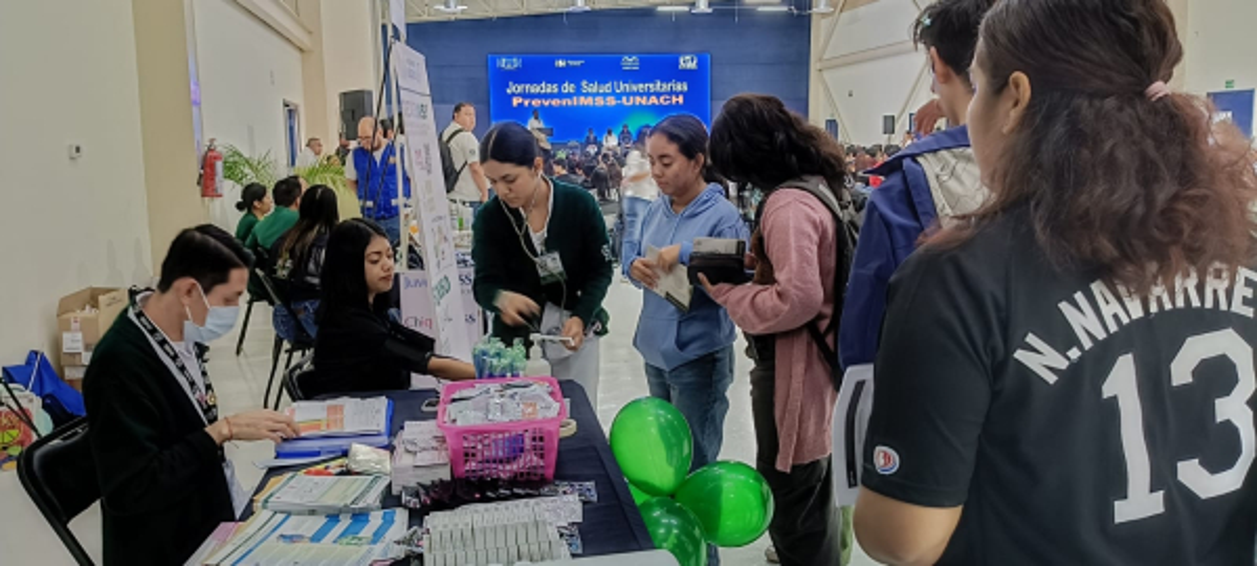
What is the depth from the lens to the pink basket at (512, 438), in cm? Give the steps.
Edges: (436, 418), (567, 418)
Physical size parallel to the image plane ≈ 25.5 cm
Apparent size = 567 - 436 = 131 px
Focal length ≈ 860 px
Distance = focal length · physical size / apparent size = 860 · 25.5 / 131 = 167.4 cm
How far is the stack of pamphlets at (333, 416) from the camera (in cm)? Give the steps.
Edges: (286, 410), (391, 407)
Physical size parallel to the image plane ≈ 24.9 cm
Apparent size = √((391 - 286)² + (410 - 407)²) = 105 px
Distance = focal length · physical size / apparent size = 860 · 24.9 / 105 = 203.9 cm
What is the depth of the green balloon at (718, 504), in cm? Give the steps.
Edges: (703, 466), (759, 538)
Physical size parallel to the image plane ≈ 21.5 cm
Apparent size = √((759 - 703)² + (538 - 466)²) = 91 px
Distance = focal length · physical size / apparent size = 860 · 21.5 / 91 = 203.2 cm
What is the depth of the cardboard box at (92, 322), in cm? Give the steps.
Edges: (86, 288), (86, 365)
Physical size parallel to the image plane ≈ 30.3 cm
Apparent size = 365 - 288 = 77 px
Distance = focal length · physical size / apparent size = 860 · 30.3 / 77 = 338.4 cm
